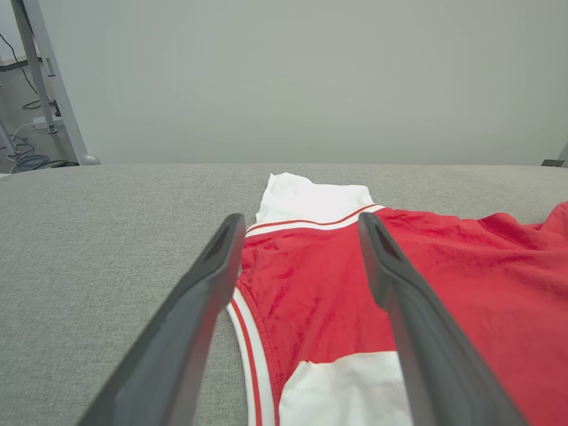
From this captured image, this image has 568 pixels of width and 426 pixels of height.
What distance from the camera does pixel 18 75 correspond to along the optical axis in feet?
7.094

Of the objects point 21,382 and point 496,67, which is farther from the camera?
point 496,67

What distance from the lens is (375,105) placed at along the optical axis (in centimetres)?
62.2

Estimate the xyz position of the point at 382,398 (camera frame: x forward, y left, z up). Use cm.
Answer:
(16.5, -5.7, -10.7)

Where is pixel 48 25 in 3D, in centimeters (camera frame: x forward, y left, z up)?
(51.2, 44.1, 35.0)

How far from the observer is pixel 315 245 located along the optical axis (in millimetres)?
283

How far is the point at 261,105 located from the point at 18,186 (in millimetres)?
435

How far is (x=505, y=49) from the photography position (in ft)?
1.818

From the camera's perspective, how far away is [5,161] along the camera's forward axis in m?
1.160

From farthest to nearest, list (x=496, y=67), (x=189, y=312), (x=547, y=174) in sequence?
1. (x=496, y=67)
2. (x=547, y=174)
3. (x=189, y=312)

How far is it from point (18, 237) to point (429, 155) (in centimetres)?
77.4

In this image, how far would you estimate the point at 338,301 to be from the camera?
237 millimetres

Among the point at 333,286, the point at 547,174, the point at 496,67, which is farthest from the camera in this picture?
the point at 496,67

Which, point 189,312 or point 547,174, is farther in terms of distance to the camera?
point 547,174

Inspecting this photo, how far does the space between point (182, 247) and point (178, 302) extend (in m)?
0.223

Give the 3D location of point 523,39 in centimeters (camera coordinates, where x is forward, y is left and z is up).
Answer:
(54.3, -48.8, 35.4)

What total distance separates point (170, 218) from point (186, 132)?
394 millimetres

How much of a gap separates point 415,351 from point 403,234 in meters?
0.260

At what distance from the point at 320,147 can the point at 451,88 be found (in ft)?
1.015

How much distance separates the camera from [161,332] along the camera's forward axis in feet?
0.210

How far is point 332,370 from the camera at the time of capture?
0.610 feet

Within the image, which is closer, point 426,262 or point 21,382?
point 21,382

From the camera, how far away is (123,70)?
566 millimetres
